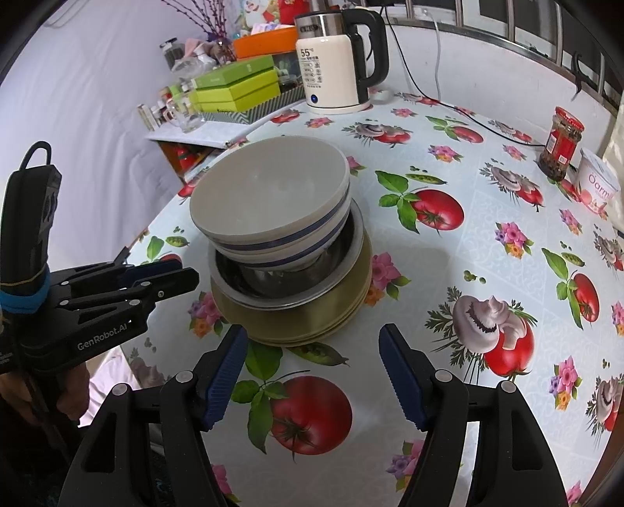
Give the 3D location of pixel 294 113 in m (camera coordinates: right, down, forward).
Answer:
(-0.038, -0.340, 0.461)

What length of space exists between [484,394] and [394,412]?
4.36 inches

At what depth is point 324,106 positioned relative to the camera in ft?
1.371

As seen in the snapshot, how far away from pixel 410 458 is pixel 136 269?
260mm

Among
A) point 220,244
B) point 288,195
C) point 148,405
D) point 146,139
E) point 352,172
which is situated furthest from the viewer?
point 146,139

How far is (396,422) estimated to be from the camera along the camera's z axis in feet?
0.481

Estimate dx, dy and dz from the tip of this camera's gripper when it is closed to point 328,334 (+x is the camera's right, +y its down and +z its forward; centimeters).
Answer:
(1.3, 1.8, 5.5)

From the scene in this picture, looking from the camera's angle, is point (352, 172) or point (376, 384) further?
point (352, 172)

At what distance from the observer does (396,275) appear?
0.213 metres

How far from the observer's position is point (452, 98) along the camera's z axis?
1.522ft

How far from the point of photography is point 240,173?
0.562ft

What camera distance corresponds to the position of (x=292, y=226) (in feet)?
0.396

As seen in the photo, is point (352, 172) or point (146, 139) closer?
point (352, 172)

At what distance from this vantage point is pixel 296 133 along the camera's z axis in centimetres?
39.6

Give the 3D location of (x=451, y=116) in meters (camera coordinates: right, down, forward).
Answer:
(0.302, -0.322, 0.380)

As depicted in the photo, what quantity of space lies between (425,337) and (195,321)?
221 mm

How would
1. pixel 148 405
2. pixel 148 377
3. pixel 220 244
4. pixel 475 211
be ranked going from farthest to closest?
pixel 475 211 > pixel 148 377 > pixel 220 244 > pixel 148 405

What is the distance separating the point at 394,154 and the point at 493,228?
0.588 ft

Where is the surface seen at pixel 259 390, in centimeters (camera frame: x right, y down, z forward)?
(-4.4, 10.6, 18.0)

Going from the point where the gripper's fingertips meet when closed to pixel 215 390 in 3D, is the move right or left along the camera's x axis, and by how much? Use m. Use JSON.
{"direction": "left", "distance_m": 0.034}

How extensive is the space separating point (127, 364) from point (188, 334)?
0.352ft

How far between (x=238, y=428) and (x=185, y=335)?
0.360ft

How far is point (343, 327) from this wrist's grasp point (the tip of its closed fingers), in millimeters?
75

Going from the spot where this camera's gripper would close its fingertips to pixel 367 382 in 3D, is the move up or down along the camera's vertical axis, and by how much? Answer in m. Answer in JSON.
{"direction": "down", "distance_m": 0.056}

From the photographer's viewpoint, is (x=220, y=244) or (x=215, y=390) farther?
(x=220, y=244)

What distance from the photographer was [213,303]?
0.235 meters

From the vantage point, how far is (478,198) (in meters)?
0.246
